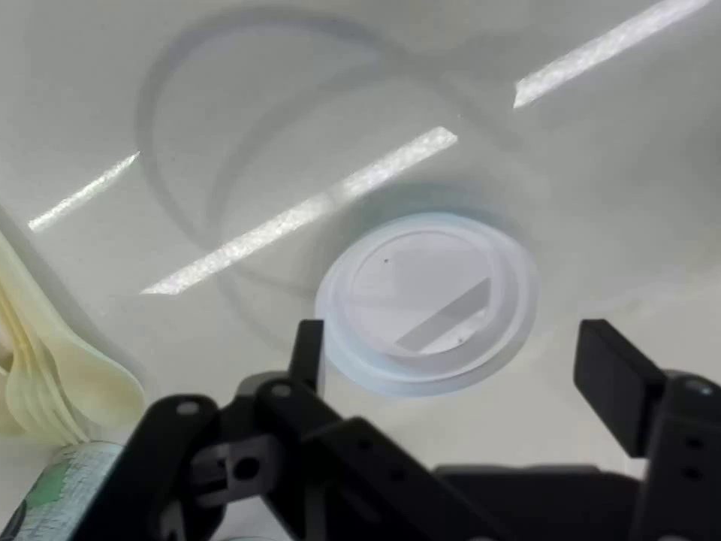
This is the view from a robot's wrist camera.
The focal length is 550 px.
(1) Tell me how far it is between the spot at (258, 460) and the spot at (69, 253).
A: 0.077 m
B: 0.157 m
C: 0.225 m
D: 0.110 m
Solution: B: 0.157 m
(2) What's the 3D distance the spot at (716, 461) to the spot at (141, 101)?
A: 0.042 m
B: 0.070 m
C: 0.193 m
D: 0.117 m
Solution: C: 0.193 m
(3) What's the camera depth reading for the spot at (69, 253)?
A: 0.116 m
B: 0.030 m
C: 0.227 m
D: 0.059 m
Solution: C: 0.227 m
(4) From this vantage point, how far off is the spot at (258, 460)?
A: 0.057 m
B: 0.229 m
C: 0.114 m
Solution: C: 0.114 m
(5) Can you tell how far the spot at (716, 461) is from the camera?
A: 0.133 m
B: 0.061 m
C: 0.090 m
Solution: C: 0.090 m
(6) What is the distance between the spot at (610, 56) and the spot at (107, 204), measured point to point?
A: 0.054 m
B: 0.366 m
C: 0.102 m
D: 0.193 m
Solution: D: 0.193 m
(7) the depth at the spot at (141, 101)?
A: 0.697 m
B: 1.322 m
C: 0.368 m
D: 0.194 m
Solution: D: 0.194 m
